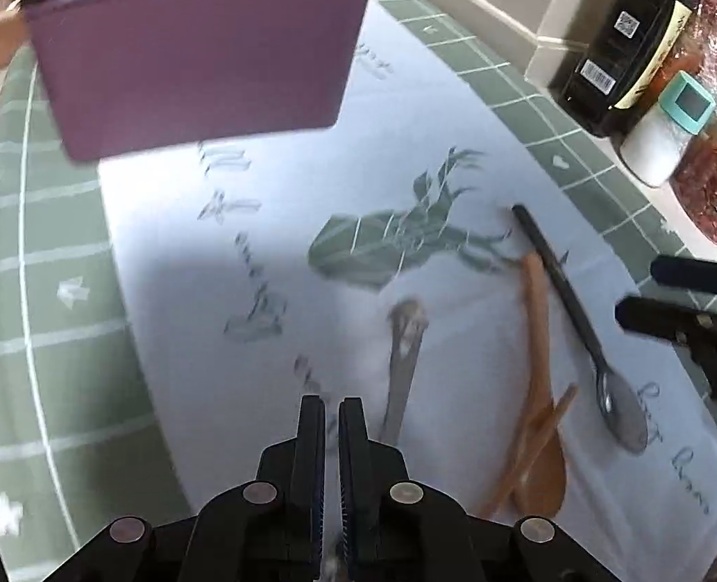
Estimate how far from the lens point 323,188 is.
Answer: 239mm
Estimate how far from the lens point 338,178 is.
Answer: 246mm
Estimate how far from the lens point 614,346 is.
Answer: 225mm
Estimate how far from the lens point 203,413 is.
Answer: 158mm
Estimate how far from the lens point 21,314 is.
Answer: 147mm
Estimate how far from the lens point 414,136 is.
Answer: 285mm
